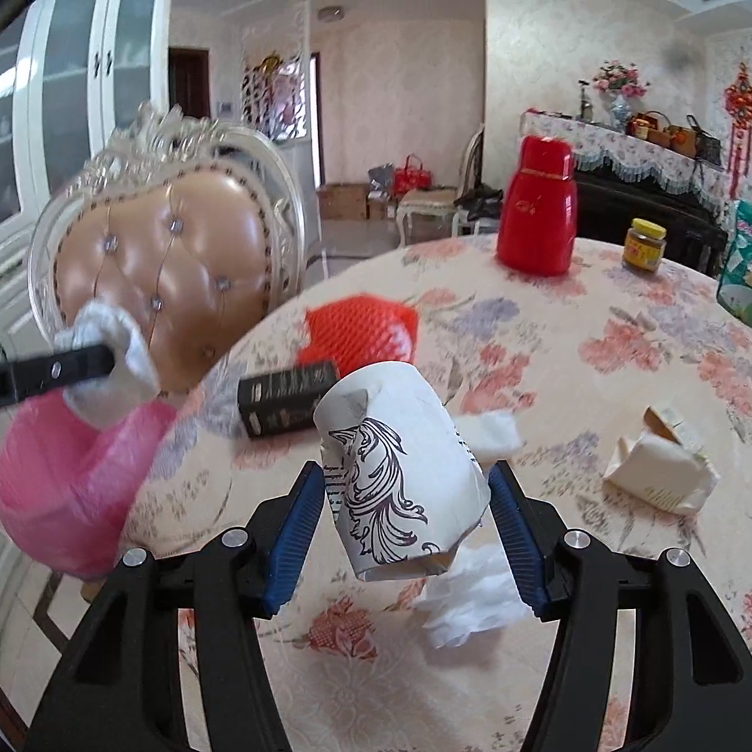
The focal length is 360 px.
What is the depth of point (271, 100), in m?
2.32
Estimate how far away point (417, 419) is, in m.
0.11
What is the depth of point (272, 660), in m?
0.15
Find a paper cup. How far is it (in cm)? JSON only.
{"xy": [409, 491], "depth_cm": 9.4}
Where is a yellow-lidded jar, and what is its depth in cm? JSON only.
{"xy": [643, 249], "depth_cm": 56.9}
